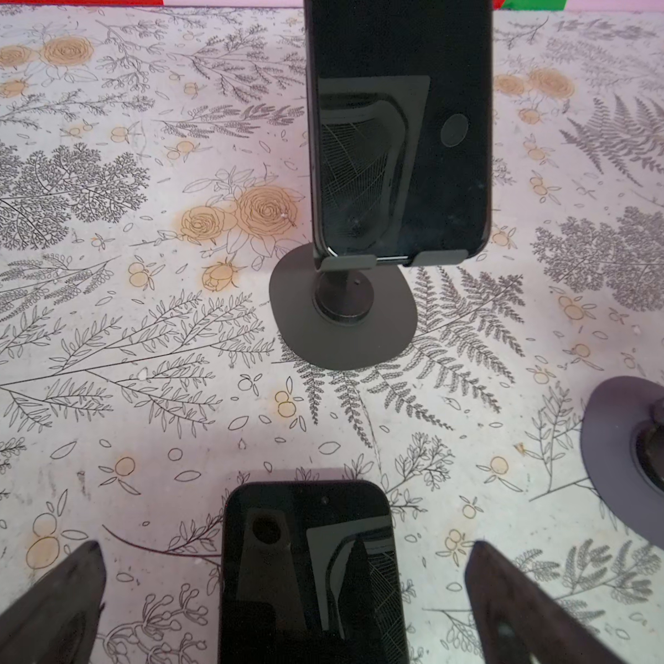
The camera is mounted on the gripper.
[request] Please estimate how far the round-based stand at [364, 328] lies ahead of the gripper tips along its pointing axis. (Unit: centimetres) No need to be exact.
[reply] 12 cm ahead.
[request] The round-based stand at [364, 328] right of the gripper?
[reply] Yes
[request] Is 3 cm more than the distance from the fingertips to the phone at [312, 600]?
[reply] No
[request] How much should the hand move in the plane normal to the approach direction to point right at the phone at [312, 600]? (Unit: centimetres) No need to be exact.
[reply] Move the gripper 1 cm right and 6 cm down.
